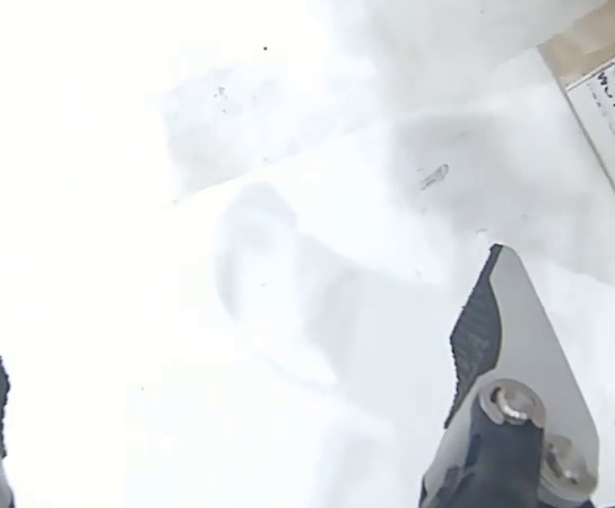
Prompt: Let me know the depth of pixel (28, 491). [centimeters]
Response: approximately 26.7 cm

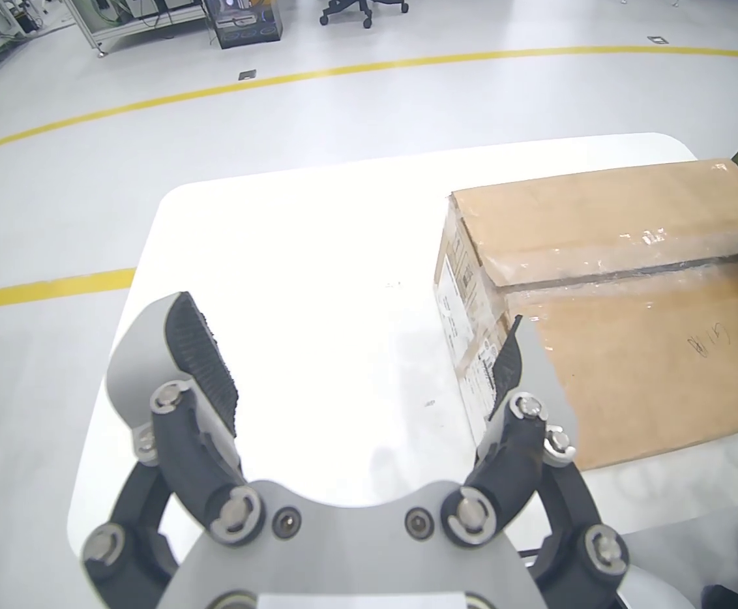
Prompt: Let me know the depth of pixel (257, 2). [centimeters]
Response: approximately 197.5 cm

